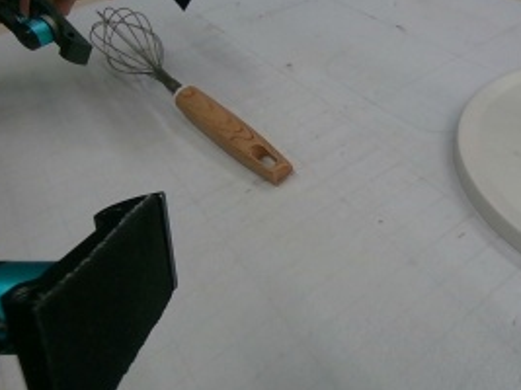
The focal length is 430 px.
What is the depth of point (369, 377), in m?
0.183
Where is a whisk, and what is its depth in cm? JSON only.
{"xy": [123, 38], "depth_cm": 43.9}
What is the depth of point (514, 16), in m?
0.403
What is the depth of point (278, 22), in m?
0.437
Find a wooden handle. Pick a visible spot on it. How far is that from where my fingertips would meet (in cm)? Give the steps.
Where the fingertips would meet: at (358, 215), depth ≈ 11.2 cm
Wooden handle: at (240, 141), depth ≈ 27.9 cm
Forward = object depth − fingertip depth = 27.9 − 11.2 = 16.7 cm
Right of the fingertips ≈ -6.4 cm
Down from the fingertips ≈ -3.9 cm
Straight-line distance = √(forward² + right² + down²) = √(16.7² + (-6.4)² + (-3.9)²) = 18.3 cm
